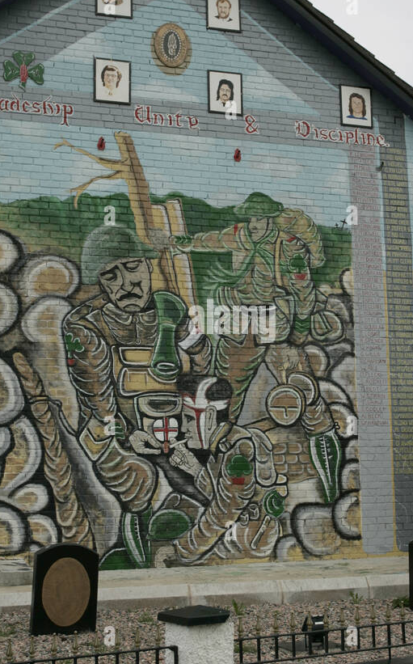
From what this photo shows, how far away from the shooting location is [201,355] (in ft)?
43.9

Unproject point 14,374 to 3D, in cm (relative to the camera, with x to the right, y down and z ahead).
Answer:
(-262, 59, 1264)

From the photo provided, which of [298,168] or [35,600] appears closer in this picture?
[35,600]

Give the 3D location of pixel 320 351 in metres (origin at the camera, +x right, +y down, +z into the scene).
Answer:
(1.73, 0.29, 13.88)

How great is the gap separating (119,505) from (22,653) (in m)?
5.22

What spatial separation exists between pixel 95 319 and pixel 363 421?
431cm

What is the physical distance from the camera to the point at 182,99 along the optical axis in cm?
1391

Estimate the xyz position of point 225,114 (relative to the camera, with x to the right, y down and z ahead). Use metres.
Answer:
(0.30, -3.30, 14.09)

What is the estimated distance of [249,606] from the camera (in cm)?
974

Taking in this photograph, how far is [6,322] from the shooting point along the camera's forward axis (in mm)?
12723

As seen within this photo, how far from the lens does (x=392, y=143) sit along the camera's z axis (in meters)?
14.9

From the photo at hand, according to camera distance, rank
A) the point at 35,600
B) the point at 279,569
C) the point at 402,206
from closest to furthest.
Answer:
1. the point at 35,600
2. the point at 279,569
3. the point at 402,206

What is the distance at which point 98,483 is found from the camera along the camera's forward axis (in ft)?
41.8

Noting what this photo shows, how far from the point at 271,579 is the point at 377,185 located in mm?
6803

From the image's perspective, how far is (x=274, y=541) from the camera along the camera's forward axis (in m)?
13.3

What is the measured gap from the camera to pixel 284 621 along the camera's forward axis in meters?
8.93

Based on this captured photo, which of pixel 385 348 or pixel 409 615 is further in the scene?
pixel 385 348

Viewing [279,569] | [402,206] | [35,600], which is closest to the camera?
[35,600]

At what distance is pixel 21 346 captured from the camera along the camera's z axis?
12731 mm

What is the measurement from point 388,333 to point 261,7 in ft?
18.0

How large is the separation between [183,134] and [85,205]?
1.88 metres

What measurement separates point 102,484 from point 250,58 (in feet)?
22.6

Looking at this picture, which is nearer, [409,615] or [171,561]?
[409,615]
